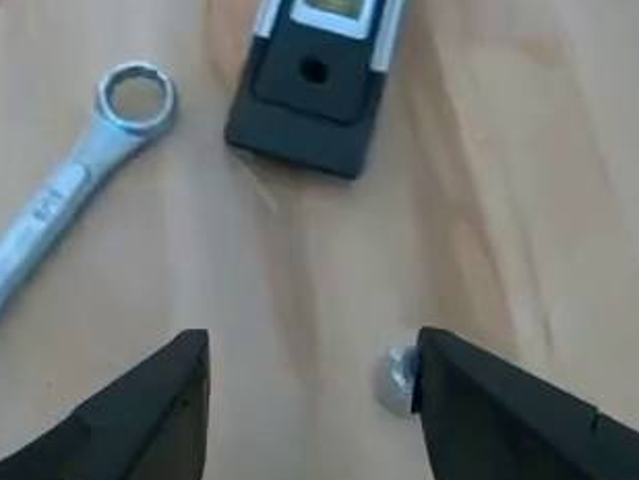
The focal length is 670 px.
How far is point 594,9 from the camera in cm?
23.5

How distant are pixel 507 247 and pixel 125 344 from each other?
0.108m

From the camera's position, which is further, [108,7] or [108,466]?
[108,7]

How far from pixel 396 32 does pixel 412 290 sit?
0.249 ft

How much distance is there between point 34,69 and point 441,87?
122 mm

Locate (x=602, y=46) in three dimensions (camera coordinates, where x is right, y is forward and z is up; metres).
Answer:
(0.093, 0.229, 0.064)

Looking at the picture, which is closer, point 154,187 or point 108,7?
point 154,187

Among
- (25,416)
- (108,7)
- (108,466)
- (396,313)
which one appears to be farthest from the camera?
(108,7)

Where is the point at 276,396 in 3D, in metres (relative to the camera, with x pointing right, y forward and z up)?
(-0.011, 0.165, -0.039)

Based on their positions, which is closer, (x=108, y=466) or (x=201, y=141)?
(x=108, y=466)

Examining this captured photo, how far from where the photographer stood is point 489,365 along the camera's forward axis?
92 millimetres

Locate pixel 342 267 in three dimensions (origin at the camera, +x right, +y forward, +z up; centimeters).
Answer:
(0.6, 18.2, -0.8)

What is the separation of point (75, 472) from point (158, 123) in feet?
0.444

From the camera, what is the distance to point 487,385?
0.084 m

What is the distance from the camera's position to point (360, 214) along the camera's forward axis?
0.189 metres

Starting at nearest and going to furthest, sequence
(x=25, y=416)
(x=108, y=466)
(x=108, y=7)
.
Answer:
(x=108, y=466) < (x=25, y=416) < (x=108, y=7)

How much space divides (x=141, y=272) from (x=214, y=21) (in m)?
0.085

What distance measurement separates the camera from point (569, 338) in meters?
0.186

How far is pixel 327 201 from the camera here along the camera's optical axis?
0.619 feet

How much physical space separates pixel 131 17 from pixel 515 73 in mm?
122

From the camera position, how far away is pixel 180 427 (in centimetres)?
7.8

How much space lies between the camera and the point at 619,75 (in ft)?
0.740

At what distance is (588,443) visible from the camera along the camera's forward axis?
7.0 centimetres
